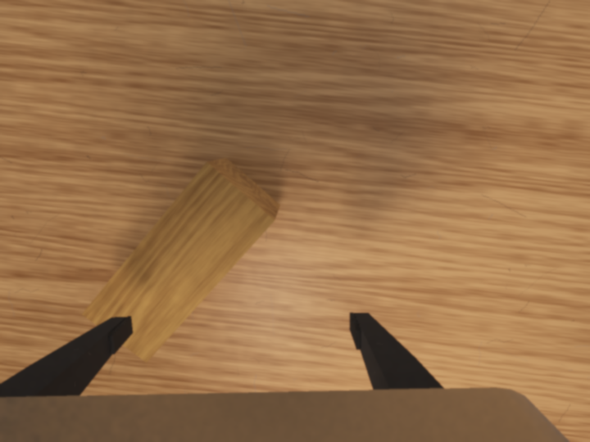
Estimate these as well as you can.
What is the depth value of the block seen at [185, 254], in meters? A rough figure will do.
0.18 m.
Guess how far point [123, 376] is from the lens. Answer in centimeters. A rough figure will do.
25 cm.
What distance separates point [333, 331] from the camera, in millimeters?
236 mm.
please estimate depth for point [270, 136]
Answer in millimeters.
208 mm.
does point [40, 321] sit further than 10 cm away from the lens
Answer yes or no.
Yes.
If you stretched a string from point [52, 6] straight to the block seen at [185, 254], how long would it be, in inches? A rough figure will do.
6 in.
